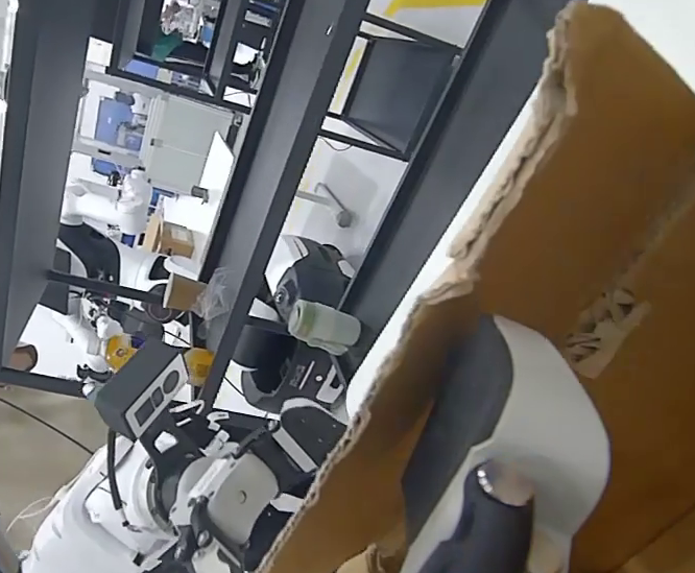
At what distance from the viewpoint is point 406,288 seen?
0.96 meters

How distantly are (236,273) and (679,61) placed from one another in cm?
52.4

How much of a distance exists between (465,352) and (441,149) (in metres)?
0.92

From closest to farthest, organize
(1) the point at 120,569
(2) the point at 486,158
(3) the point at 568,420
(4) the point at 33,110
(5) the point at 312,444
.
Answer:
(3) the point at 568,420 → (5) the point at 312,444 → (1) the point at 120,569 → (4) the point at 33,110 → (2) the point at 486,158

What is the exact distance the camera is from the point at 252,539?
324 mm

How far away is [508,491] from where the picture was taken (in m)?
0.08

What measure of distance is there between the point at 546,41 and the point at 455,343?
33.16 inches

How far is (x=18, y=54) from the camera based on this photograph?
1.623ft

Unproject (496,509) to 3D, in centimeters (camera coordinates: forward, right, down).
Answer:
(7.6, 2.1, 3.2)

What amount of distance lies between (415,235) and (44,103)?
65.6cm

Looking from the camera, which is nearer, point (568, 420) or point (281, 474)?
point (568, 420)

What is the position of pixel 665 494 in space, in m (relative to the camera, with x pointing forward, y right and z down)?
(0.268, 0.150, 0.101)

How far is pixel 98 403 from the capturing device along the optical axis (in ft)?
0.99

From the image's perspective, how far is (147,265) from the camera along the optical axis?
4.732 ft

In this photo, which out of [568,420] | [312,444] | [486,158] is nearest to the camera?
[568,420]

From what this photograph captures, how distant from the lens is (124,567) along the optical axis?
41.2 centimetres

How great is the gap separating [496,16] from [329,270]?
0.80 meters

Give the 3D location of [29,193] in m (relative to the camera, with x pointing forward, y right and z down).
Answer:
(0.596, -0.411, -0.116)

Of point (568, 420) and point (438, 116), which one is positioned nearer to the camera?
point (568, 420)

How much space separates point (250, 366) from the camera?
138.0 centimetres

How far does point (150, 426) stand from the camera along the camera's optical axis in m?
0.33

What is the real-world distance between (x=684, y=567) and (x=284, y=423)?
0.744 ft

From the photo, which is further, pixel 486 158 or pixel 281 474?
pixel 486 158
